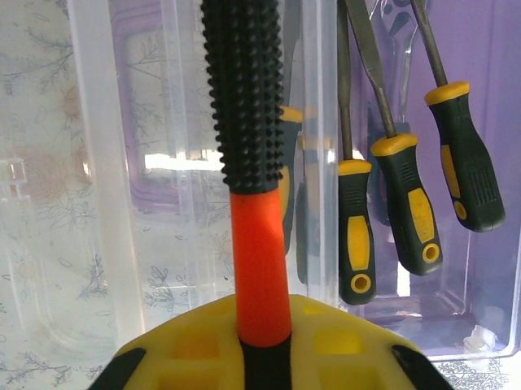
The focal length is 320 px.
How far should the end effector advance along its axis to be level with the screwdriver seen at (467,166)? Give it in mm.
Answer:
45mm
How far is the screwdriver seen at (467,166) from the tool's pointing line, up or down, in the wrist camera image? Give it in mm.
Answer:
up by 29mm
How much do the fingers need to go left or right to get in line with the screwdriver seen at (467,166)? Give it in mm.
Answer:
right by 77mm
